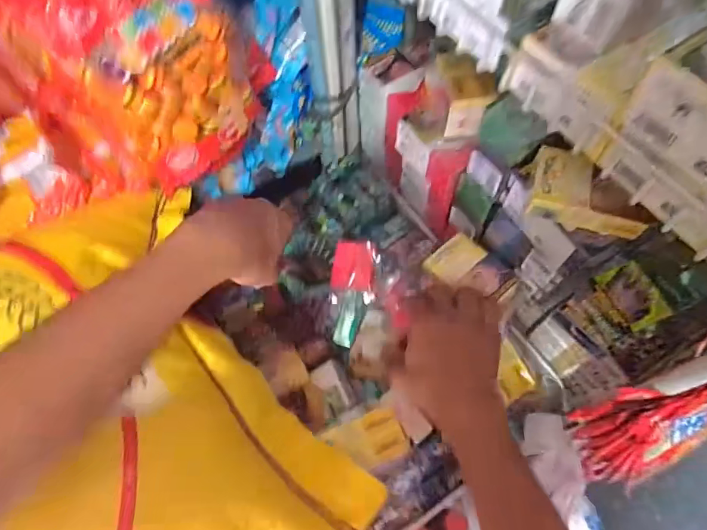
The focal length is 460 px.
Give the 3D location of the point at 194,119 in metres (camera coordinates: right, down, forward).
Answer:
(-0.147, -0.134, 0.428)

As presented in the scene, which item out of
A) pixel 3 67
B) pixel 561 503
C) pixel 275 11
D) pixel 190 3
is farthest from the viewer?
pixel 561 503

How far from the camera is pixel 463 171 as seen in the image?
481mm

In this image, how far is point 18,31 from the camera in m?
0.422

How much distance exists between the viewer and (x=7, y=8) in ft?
1.334

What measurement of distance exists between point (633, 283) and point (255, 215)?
33.0 cm

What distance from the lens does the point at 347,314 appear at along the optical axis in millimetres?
525

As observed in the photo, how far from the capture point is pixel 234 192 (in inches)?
23.85

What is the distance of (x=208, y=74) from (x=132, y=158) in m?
0.146

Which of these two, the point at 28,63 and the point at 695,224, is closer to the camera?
the point at 695,224

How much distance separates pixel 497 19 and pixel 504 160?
0.123 m

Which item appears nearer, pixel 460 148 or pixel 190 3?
pixel 190 3

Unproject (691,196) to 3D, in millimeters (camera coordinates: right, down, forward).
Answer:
(196, -40, 269)

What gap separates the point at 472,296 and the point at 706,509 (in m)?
1.151

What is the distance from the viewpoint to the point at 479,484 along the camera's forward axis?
34.6 centimetres

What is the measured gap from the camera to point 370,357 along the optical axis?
54.1 cm

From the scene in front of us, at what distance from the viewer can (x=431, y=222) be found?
1.918 ft

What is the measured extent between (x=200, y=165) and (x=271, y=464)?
0.287 meters

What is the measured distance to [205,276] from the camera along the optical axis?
1.115ft

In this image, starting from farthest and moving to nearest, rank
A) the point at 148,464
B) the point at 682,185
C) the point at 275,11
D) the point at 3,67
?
the point at 275,11 > the point at 3,67 > the point at 148,464 > the point at 682,185

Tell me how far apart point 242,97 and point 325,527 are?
0.393 m

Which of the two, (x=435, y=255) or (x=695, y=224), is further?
(x=435, y=255)

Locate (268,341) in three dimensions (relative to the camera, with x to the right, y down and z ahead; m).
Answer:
(-0.105, 0.095, 0.575)
